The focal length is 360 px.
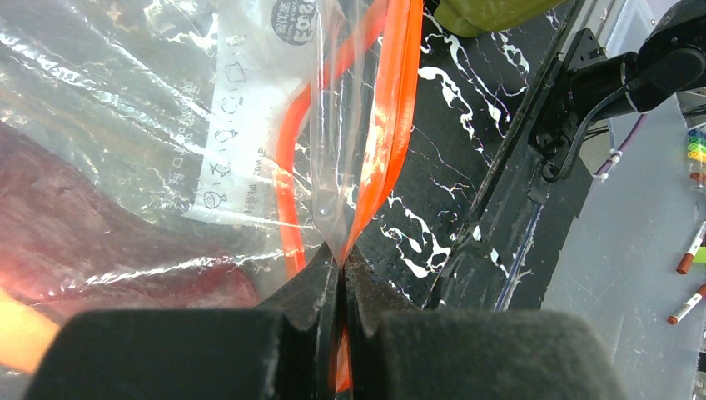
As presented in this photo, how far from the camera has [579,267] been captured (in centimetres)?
40.2

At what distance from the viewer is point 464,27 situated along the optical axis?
0.32m

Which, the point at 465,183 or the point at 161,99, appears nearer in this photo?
the point at 161,99

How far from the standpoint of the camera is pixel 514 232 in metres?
0.35

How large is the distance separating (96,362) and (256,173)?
0.20m

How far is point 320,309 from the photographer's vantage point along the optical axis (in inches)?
3.11

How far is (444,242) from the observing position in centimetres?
30.5

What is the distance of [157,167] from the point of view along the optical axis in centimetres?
20.3

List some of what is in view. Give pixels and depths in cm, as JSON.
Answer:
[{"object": "zip-top bag", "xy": [166, 125], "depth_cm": 20.7}, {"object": "orange-red zipper", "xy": [395, 100], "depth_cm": 12.2}]

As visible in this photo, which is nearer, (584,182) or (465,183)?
(465,183)

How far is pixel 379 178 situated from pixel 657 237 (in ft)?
1.92

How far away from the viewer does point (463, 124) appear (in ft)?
1.07

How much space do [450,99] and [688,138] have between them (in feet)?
1.78

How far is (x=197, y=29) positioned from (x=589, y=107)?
1.278 feet

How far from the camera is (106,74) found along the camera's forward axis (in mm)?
194

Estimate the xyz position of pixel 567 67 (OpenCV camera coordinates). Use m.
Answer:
(0.256, -0.158, 0.412)

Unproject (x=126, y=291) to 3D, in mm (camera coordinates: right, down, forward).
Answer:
(-118, 47, 192)

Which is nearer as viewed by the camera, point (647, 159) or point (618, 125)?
point (618, 125)
